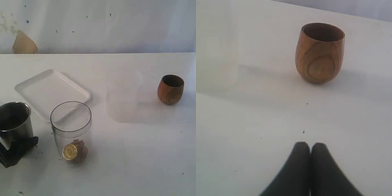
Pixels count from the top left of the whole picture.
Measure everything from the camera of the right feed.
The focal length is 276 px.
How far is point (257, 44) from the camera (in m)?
0.529
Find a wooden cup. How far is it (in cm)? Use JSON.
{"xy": [320, 53], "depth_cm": 38.8}
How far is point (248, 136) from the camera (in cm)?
33.2
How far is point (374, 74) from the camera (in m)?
0.484
